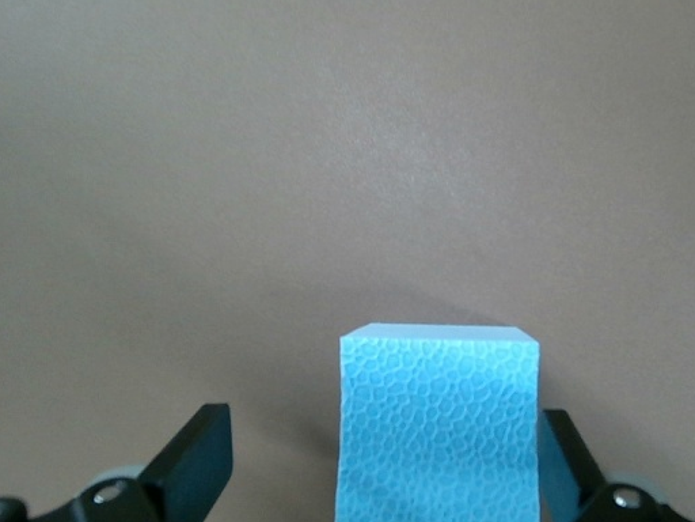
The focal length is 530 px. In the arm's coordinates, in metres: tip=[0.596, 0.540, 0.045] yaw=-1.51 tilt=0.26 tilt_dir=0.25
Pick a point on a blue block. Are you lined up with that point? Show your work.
Blue block: pixel (440, 437)
Going straight down, the gripper lands at: (389, 419)
Gap right in the picture ≈ 0.016 m
Gap up in the picture ≈ -0.004 m
Picture right, in the arm's axes = (cos(yaw), sin(yaw)) = (cos(-1.51), sin(-1.51)) = (0.061, -0.998)
Picture up, in the arm's axes = (-sin(yaw), cos(yaw)) = (0.998, 0.061)
Move = gap right · picture right + gap up · picture up = 0.016 · (0.061, -0.998) + (-0.004) · (0.998, 0.061) = (-0.003, -0.016) m
Target = tip + move = (0.596, 0.540) + (-0.003, -0.016) = (0.593, 0.524) m
Distance to move = √((-0.003)² + (-0.016)²) = 0.016 m
Lined up (within 0.02 m)? 0.016 < 0.02, so yes
